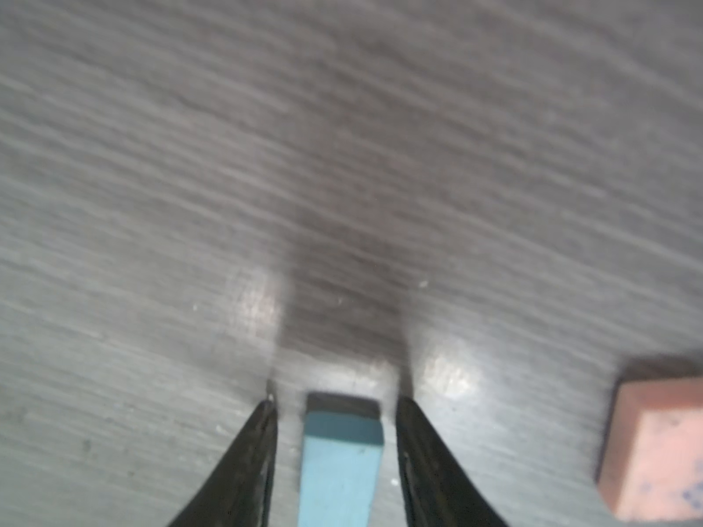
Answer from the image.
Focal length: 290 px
Which is more near to the fingers, the blue eraser located at (342, 438) or the pink eraser located at (676, 423)?
Looks like the blue eraser.
